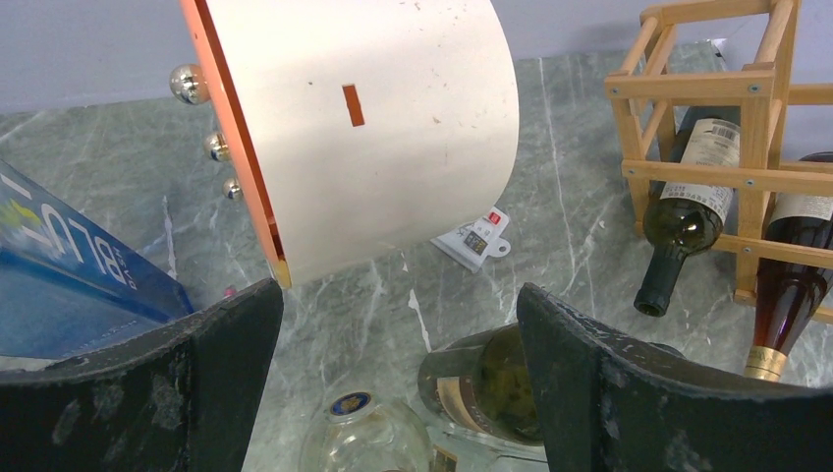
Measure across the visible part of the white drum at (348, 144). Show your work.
Physical size ≈ 17.6 cm
Edges: (227, 144), (517, 144)
Size in pixels = 517 − 227 = 290 px
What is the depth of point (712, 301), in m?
0.526
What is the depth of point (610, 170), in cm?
55.8
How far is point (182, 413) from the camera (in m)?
0.085
